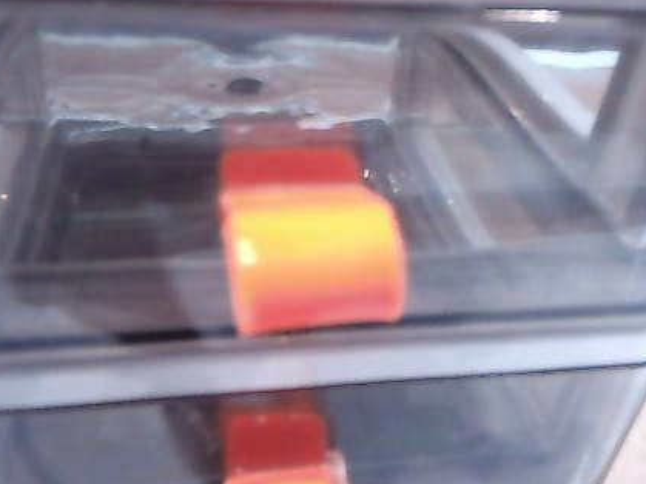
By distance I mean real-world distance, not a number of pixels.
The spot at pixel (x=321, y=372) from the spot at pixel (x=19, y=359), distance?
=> 1.5 in
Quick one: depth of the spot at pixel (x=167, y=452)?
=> 4.2 in
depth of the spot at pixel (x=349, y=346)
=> 3.7 in
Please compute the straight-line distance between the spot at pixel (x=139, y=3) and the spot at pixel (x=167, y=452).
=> 2.7 in
